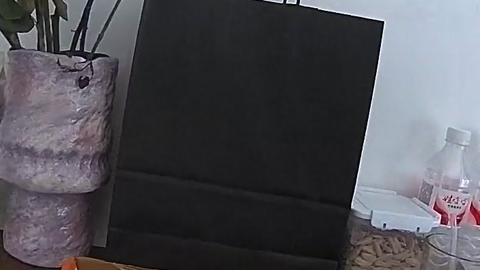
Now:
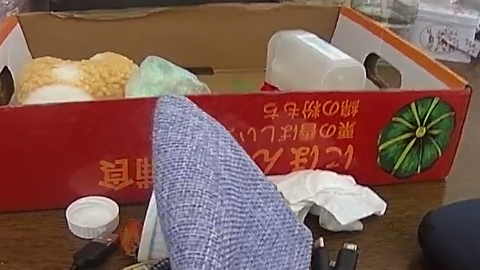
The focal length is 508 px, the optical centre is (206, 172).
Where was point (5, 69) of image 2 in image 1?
out of view
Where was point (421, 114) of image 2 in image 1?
out of view
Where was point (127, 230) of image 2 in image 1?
out of view
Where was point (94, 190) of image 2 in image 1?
out of view
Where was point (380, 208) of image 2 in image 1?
out of view
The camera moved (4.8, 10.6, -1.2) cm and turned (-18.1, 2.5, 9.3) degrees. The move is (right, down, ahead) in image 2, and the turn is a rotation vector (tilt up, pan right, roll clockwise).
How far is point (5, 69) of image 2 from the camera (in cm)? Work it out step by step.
Match in image 1: out of view, so can't triangulate
Estimated depth ≈ 37.8 cm
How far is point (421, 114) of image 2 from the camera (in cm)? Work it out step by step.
Match in image 1: out of view, so can't triangulate
Estimated depth ≈ 29.8 cm
